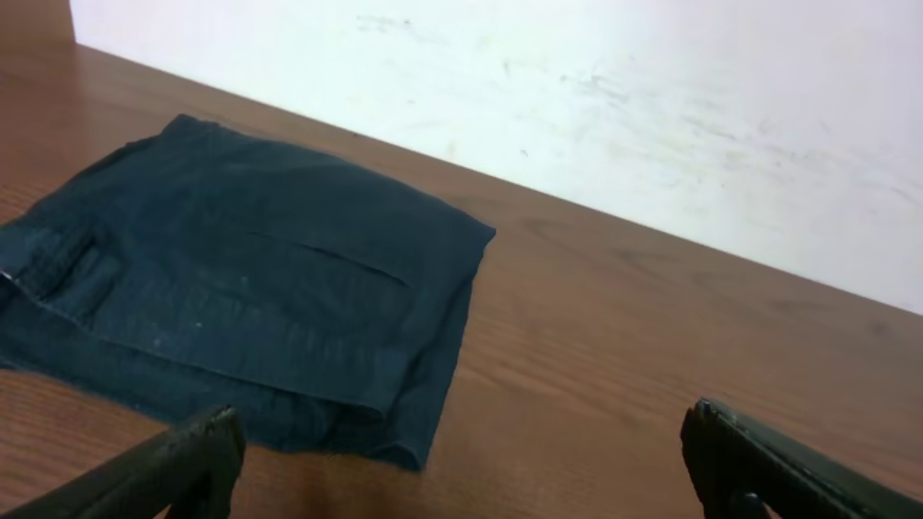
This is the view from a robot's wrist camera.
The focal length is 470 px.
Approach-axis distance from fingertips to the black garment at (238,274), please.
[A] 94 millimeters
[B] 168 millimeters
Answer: B
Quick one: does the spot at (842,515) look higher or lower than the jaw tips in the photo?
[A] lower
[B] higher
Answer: A
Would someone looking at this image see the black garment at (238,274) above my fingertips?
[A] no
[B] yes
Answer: B
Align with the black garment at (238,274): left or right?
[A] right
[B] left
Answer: B
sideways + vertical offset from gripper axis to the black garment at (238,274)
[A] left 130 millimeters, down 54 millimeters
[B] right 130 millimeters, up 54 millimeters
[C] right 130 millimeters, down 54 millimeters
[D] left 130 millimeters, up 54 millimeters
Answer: A
